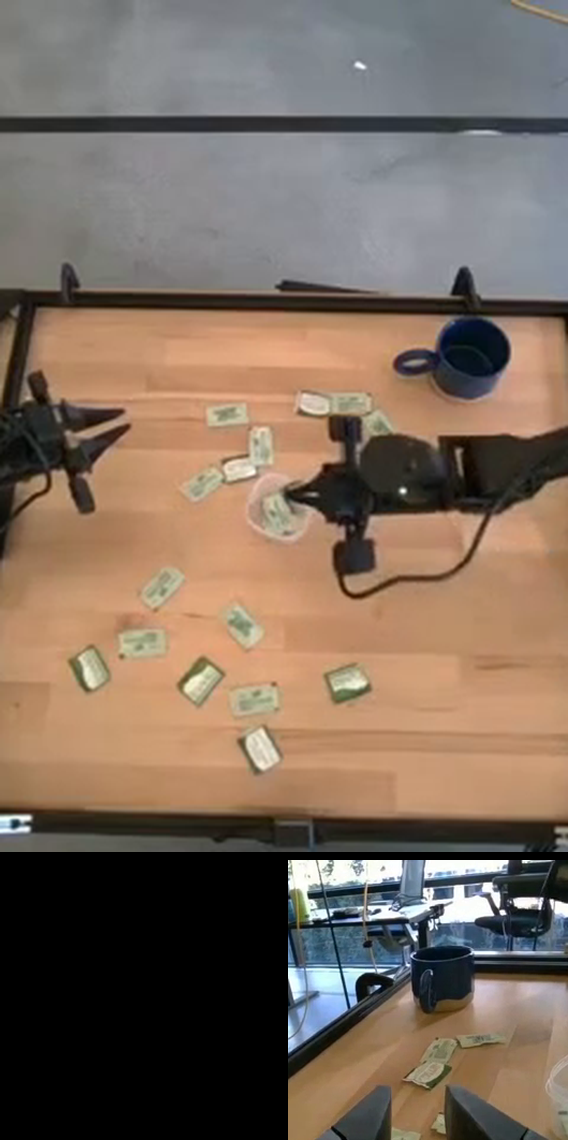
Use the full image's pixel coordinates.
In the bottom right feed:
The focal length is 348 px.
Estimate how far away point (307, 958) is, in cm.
393.1
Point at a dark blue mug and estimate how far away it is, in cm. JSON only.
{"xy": [445, 978], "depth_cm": 54.2}
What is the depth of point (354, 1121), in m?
0.080
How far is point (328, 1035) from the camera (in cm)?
52.0
